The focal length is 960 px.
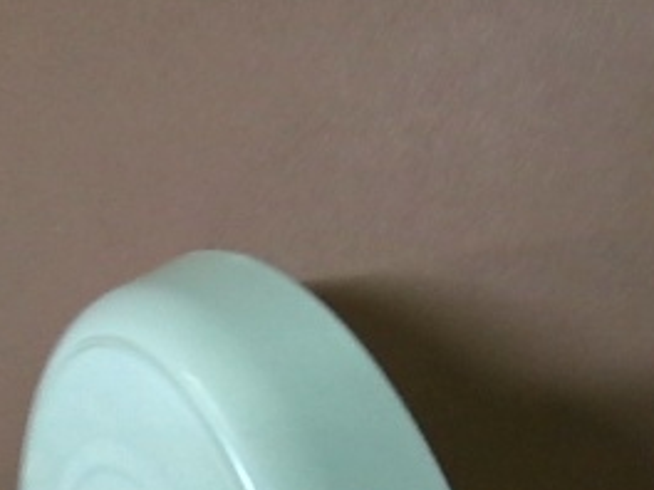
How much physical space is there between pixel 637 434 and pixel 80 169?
6.05 inches

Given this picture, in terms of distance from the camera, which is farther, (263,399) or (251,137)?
(251,137)

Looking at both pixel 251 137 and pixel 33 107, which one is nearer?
pixel 251 137

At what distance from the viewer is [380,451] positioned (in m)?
0.134

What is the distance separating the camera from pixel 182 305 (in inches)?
6.03

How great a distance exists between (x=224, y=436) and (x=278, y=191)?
11.0 centimetres

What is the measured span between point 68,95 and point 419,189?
0.097m

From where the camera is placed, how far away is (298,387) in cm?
13.8

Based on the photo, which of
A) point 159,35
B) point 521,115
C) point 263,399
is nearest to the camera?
point 263,399

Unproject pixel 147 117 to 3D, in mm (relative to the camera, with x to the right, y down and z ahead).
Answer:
(-45, -31, 247)

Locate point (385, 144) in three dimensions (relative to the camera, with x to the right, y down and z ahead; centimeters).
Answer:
(1.3, -2.2, 22.6)

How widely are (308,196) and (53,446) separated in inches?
3.34

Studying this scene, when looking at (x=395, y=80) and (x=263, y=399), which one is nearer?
(x=263, y=399)

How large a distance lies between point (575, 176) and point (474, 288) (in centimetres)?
3.3

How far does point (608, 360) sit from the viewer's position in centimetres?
21.4

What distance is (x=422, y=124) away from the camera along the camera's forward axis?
22.3cm

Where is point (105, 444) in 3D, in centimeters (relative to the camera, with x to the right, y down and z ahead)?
(-3.9, 3.5, 16.6)

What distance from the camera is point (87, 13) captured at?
253 mm

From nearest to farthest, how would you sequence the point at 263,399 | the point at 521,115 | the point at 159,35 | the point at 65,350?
1. the point at 263,399
2. the point at 65,350
3. the point at 521,115
4. the point at 159,35

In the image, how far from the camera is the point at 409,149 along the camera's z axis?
8.84 inches

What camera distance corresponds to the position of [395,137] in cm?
22.5

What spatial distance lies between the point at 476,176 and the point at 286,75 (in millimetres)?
52

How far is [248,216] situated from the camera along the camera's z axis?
0.783 ft
